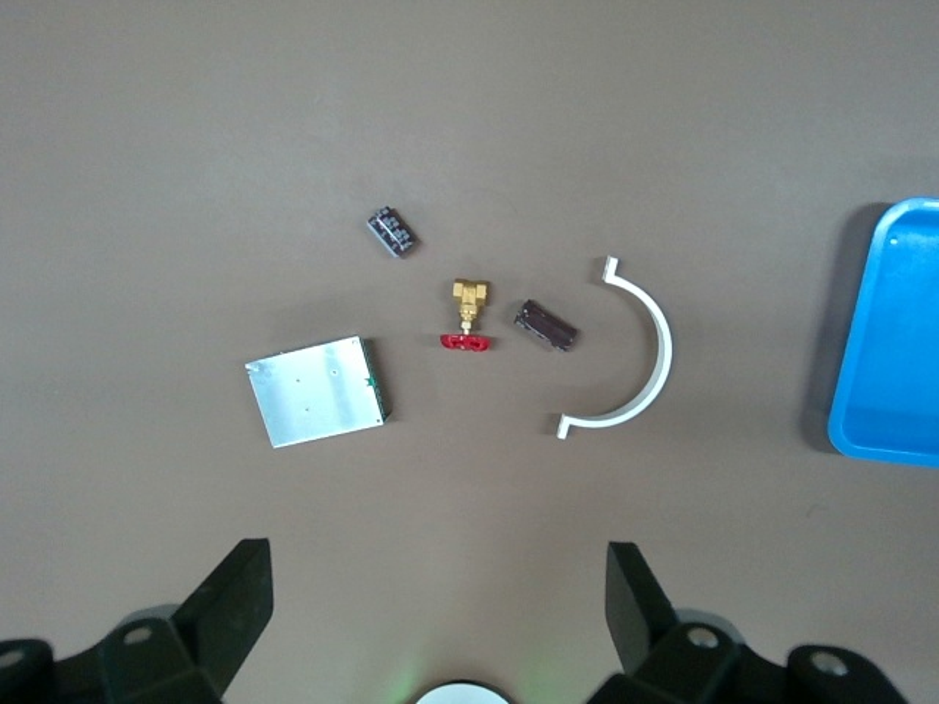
Keeping the brass valve visible while masking the white curved clip, from which side of the image should a card slide in: right or left?
Right.
To push the white curved clip aside, should the gripper travel along the left or right part of the frame?
Right.
Would a gripper starting at the left edge of the image have more or less risk of hitting the metal plate at (317, 392) than one at the right edge?
More.
